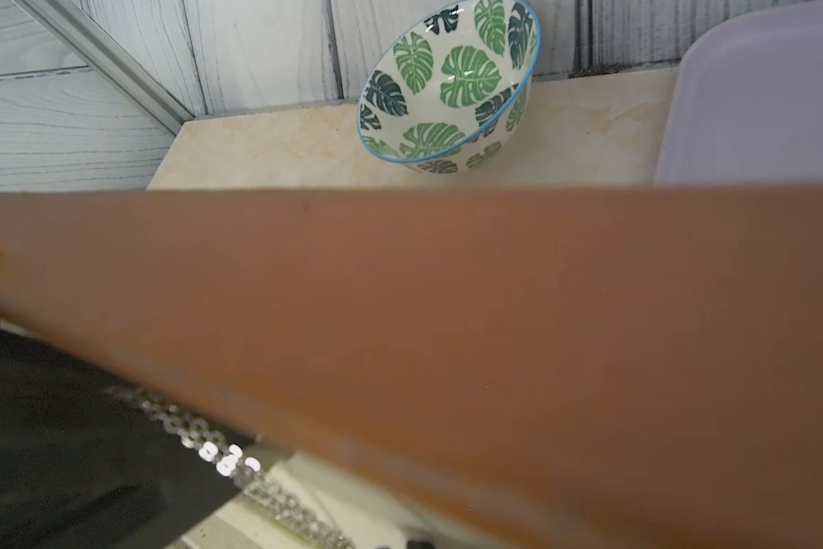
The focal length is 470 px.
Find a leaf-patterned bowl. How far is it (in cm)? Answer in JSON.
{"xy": [449, 84], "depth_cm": 33.6}
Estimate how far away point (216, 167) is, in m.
0.490
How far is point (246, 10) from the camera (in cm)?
39.7
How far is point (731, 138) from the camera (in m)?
0.246
